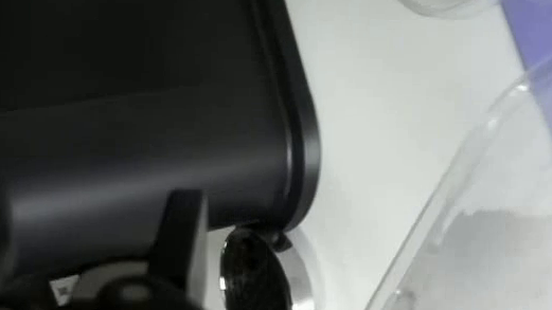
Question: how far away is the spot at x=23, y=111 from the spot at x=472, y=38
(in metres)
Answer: Estimated: 0.224 metres.

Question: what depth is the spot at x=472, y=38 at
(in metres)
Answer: Approximately 0.352 metres.

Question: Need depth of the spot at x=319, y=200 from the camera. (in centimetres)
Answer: Roughly 47.9 centimetres from the viewpoint.

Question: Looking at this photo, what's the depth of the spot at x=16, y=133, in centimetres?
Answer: About 39.0 centimetres.

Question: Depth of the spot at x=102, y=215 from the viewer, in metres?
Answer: About 0.407 metres from the camera.

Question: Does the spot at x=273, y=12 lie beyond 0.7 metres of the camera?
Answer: No.

